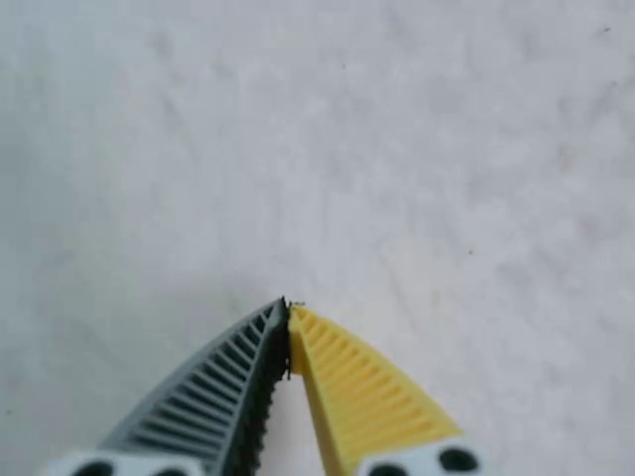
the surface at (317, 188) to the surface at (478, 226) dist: 5.5 centimeters.
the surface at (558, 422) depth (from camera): 13.6 centimeters.
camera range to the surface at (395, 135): 15.5 centimeters.
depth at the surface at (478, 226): 14.8 centimeters.
